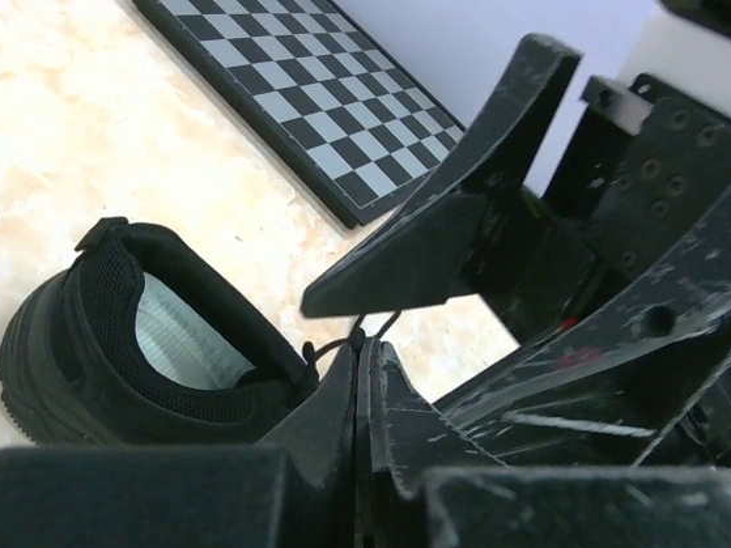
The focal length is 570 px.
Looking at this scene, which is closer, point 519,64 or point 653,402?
point 653,402

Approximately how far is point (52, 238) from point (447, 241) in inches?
10.17

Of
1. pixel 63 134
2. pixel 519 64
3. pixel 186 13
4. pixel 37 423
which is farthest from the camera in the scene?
pixel 186 13

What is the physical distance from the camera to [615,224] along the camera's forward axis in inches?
6.76

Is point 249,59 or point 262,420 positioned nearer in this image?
point 262,420

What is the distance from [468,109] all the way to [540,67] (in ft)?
1.928

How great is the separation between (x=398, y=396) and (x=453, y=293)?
125 millimetres

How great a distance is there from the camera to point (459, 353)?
1.590ft

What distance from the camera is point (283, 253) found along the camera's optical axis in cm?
44.1

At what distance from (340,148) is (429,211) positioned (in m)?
0.363

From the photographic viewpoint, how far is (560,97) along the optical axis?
184 mm

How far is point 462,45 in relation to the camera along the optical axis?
2.344ft

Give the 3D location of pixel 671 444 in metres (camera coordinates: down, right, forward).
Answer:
(0.141, 0.255, 0.463)

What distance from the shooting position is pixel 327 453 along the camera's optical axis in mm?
76

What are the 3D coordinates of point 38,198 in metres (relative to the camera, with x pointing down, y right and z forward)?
(-0.047, -0.204, 0.351)

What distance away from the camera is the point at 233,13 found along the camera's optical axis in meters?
0.587

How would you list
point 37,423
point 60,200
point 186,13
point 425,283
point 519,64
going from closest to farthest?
point 519,64 < point 425,283 < point 37,423 < point 60,200 < point 186,13

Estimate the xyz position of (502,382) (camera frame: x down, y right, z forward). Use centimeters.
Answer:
(2.8, 3.5, 14.4)

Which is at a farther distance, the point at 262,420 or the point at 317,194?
the point at 317,194

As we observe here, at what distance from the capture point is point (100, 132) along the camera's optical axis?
413mm

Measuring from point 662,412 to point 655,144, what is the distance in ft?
0.249

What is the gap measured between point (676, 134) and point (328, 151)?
396 millimetres

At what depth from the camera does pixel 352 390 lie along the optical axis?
0.107 meters
